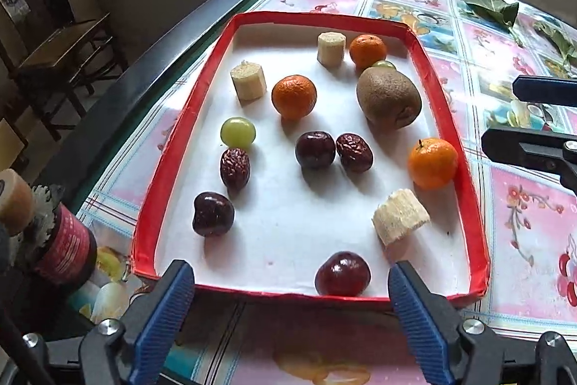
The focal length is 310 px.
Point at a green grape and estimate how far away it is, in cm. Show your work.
Pixel: (237, 133)
Opposite edges: (220, 132), (255, 132)
Apparent size = 255 - 220 = 35 px
Actual size ≈ 2.6 cm
Distance = focal length * actual size / apparent size = 310 * 2.6 / 35 = 23.0 cm
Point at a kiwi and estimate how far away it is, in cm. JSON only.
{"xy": [390, 101], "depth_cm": 21.4}
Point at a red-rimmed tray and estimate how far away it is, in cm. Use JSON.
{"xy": [295, 217], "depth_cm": 19.8}
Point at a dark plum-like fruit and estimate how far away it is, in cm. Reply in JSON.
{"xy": [345, 275], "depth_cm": 15.4}
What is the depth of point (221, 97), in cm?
26.8
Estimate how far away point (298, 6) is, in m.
0.386
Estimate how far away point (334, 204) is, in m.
0.203
